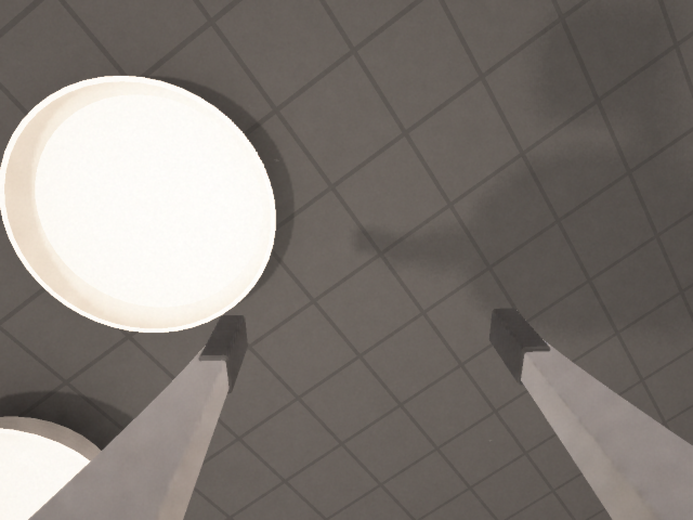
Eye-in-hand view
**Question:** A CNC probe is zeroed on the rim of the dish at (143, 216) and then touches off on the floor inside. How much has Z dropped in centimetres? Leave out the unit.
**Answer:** 1.6

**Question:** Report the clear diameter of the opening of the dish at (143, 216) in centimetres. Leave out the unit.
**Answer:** 12.3

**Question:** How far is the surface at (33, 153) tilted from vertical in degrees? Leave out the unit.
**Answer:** 29

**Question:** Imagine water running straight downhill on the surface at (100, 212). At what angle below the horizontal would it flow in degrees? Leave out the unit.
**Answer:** 0

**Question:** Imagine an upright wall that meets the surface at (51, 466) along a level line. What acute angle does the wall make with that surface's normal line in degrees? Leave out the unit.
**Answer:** 0

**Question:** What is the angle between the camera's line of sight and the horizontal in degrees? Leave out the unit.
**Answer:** 69

